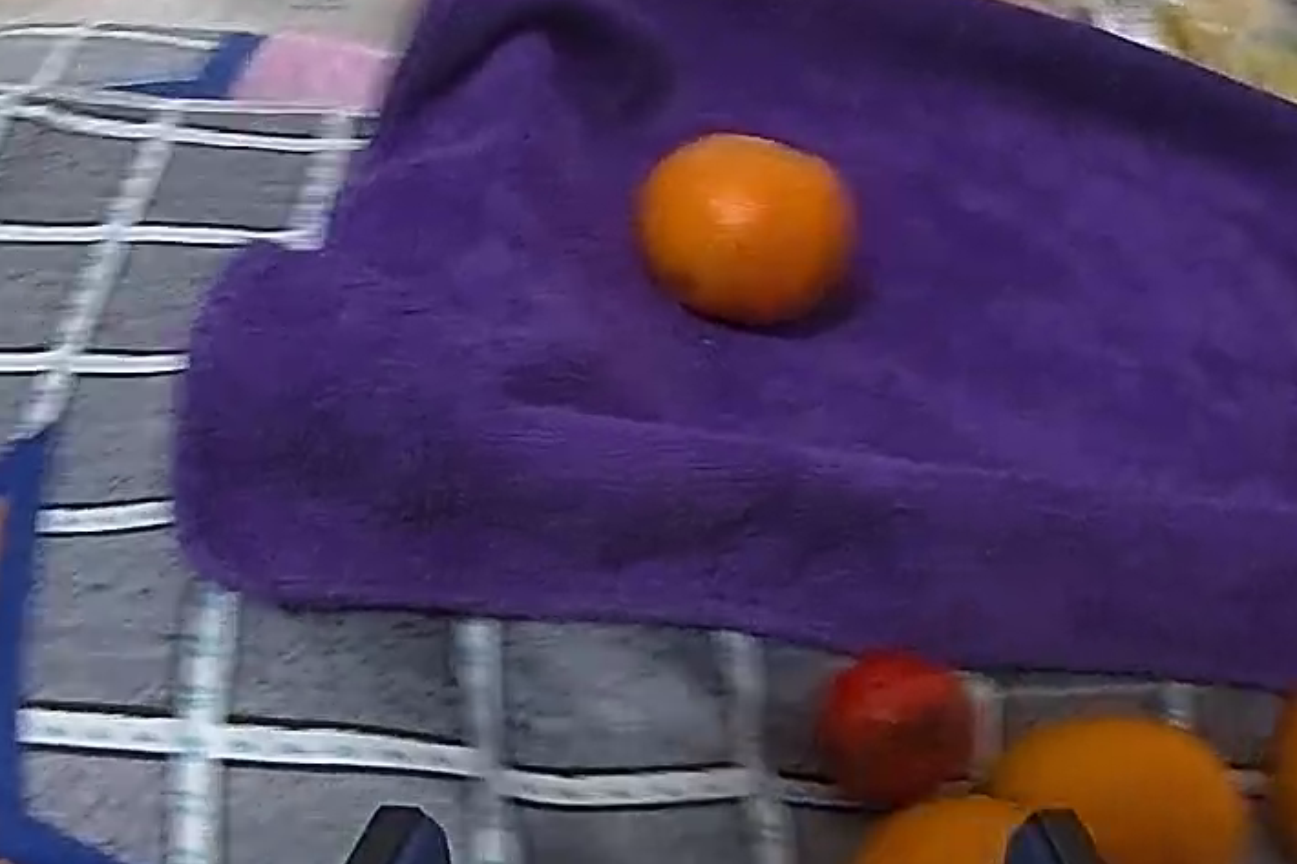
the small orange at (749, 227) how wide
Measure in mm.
44 mm wide.
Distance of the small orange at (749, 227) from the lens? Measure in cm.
20.9 cm or so.
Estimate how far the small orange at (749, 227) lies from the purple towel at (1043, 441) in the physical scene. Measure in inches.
My estimate is 3.0 in.
